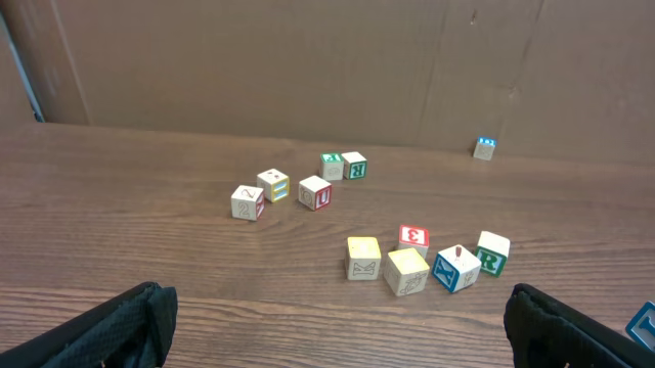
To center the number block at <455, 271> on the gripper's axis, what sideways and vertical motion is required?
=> You'd move 12.0 cm to the right and 13.7 cm down.
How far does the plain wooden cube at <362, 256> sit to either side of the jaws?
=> Close to 3.3 cm to the right.
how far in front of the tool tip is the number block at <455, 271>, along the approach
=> The number block at <455, 271> is 17.3 cm ahead.
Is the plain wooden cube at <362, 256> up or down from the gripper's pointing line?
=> Move the gripper down.
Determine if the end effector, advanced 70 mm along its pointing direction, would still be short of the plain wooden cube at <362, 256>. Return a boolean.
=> True
